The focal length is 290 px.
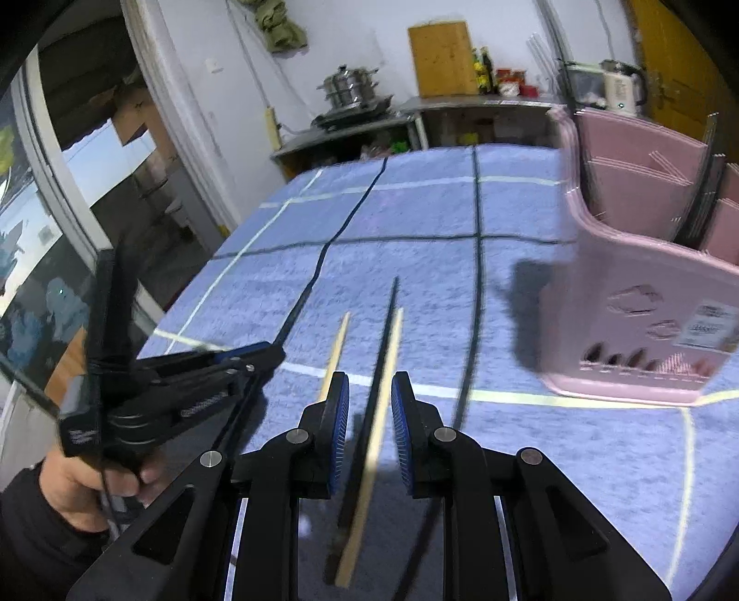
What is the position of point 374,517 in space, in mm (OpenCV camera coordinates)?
(4, 110, 124)

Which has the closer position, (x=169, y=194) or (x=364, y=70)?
(x=364, y=70)

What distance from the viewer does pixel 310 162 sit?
1361 millimetres

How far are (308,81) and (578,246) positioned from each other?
70.76 inches

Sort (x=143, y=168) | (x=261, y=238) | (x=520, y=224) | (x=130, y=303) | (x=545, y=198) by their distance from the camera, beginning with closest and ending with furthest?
(x=130, y=303)
(x=520, y=224)
(x=545, y=198)
(x=261, y=238)
(x=143, y=168)

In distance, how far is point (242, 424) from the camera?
7.45 inches

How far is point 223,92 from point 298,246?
1182 mm

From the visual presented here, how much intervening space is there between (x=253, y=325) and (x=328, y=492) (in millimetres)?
227

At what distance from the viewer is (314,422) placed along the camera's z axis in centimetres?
8.8

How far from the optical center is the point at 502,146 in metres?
0.388

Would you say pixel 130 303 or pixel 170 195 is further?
pixel 170 195

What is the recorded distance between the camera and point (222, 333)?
0.272m

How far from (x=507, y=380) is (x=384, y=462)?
0.288 feet

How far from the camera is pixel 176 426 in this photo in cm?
10.9

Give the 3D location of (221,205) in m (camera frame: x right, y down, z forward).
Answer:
(-0.687, -0.496, 1.152)

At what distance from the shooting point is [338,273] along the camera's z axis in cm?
27.9

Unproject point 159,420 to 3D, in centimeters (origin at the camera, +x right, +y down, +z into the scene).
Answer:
(-9.9, 5.2, 10.1)

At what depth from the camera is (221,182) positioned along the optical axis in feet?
3.478

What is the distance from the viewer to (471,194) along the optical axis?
31.4 centimetres

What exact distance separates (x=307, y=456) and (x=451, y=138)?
1.512 meters

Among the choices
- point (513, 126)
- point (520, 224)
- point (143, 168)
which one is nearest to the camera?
point (520, 224)

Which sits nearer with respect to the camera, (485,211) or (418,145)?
(485,211)

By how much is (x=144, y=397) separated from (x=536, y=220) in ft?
1.135
